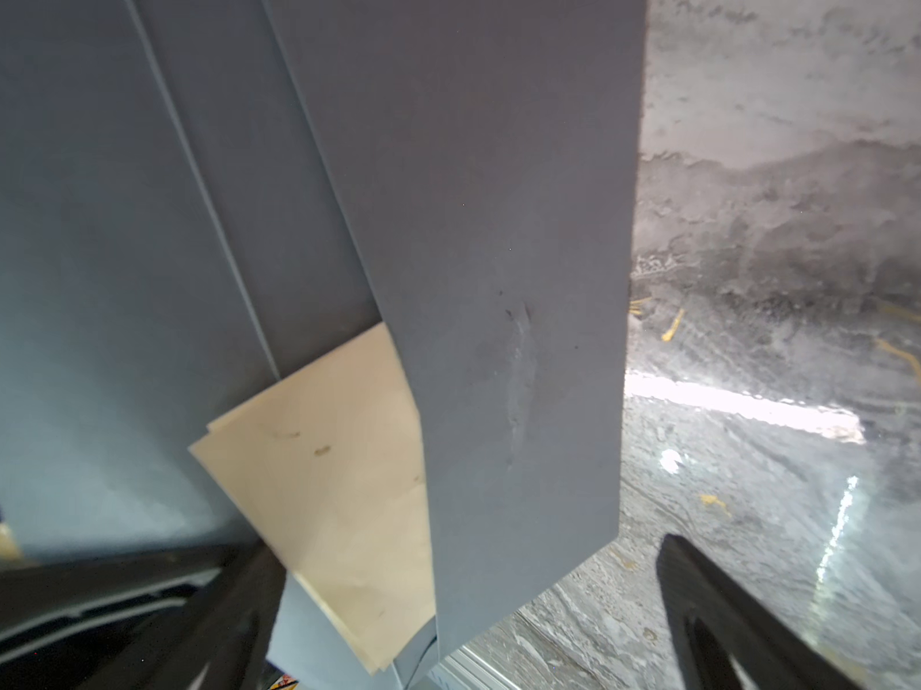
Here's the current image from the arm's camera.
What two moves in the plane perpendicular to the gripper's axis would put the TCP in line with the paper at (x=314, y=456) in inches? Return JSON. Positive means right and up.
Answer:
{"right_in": -1.3, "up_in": 1.1}
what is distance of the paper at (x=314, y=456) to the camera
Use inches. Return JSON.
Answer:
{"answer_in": 3.3}
